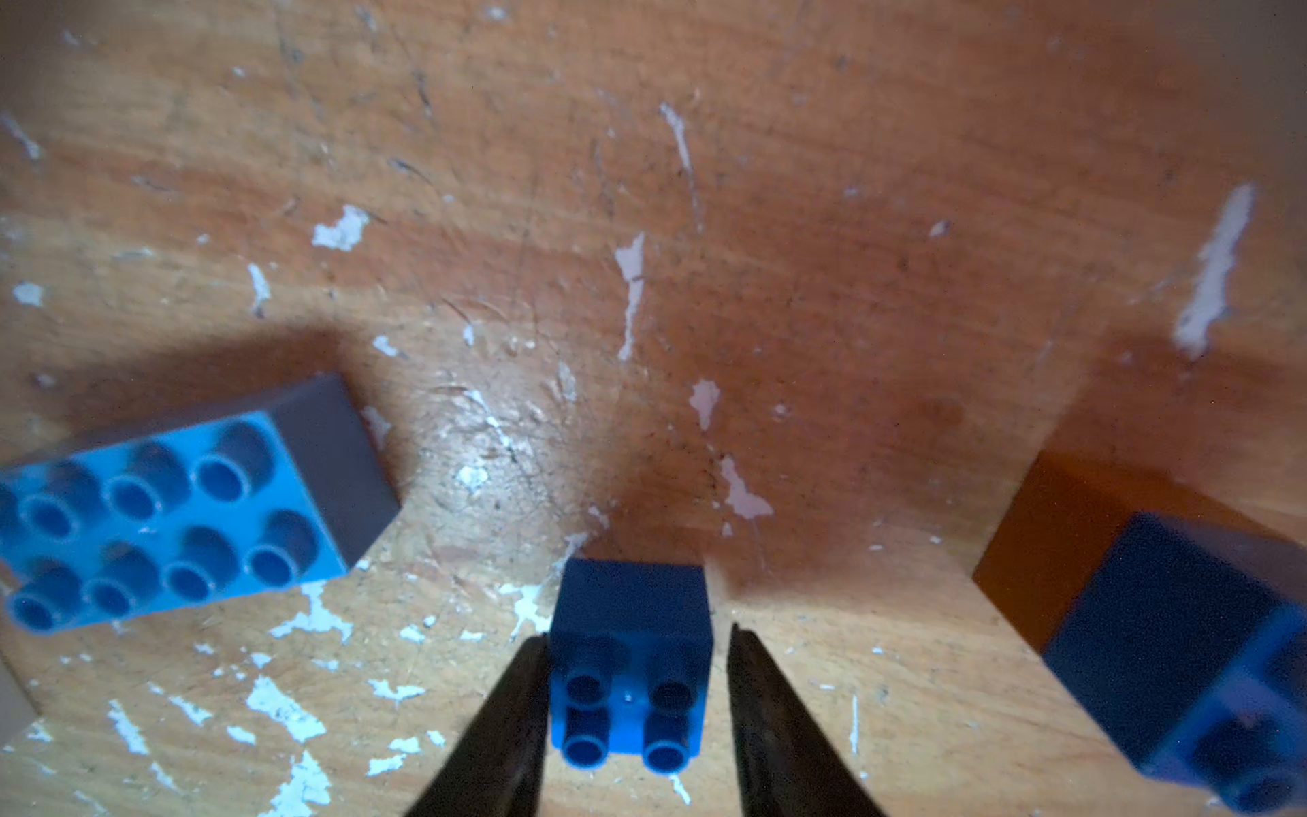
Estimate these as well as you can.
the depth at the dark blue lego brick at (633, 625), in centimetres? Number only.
8.6
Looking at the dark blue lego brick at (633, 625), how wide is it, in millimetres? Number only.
29
